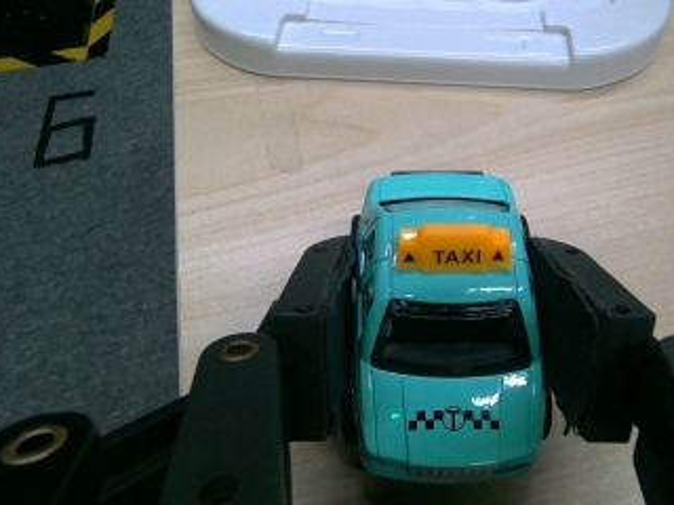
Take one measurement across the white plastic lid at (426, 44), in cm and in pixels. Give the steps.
Actual size ≈ 15.2 cm
Edge pixels: (203, 44), (658, 44)
Apparent size = 658 − 203 = 455 px
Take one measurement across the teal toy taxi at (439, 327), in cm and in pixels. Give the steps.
Actual size ≈ 3.1 cm
Edge pixels: (357, 327), (536, 327)
Apparent size = 536 − 357 = 179 px
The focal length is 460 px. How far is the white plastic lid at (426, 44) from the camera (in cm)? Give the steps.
Depth = focal length × actual size / apparent size = 460 × 15.2 / 455 = 15.4 cm
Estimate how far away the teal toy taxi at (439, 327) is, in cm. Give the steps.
Depth = focal length × actual size / apparent size = 460 × 3.1 / 179 = 8.0 cm
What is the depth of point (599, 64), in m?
0.143
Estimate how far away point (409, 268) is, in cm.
8.1
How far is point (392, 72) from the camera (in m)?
0.148
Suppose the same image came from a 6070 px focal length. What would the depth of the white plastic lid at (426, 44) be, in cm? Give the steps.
Depth = focal length × actual size / apparent size = 6070 × 15.2 / 455 = 202.8 cm
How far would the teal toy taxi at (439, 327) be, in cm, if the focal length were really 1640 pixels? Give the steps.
Depth = focal length × actual size / apparent size = 1640 × 3.1 / 179 = 28.4 cm
